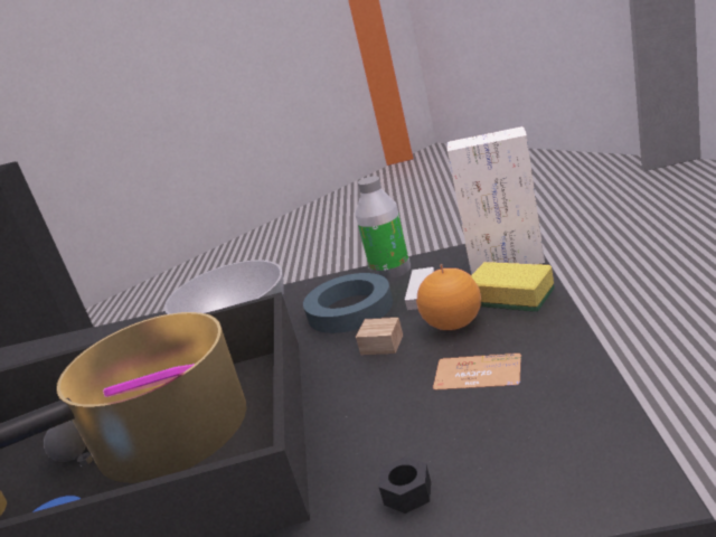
**Question:** Camera-to-pot near column 156, row 416 range?
**Answer:** I'd say 63.1 centimetres.

**Question:** What's the distance from my viewpoint to the bottle near column 380, row 231?
**Answer:** 91.4 centimetres.

**Question:** What distance is point column 134, row 440 from the camera at?
**Answer:** 63.6 centimetres or so.

**Question:** Judging from the image, how far is the nut near column 403, row 476 from the pot near column 156, row 416?
**Answer:** I'd say 23.7 centimetres.

**Question:** Which one is closer up, point column 53, row 389 or the nut near column 403, row 476?
**Answer:** Going with the nut near column 403, row 476.

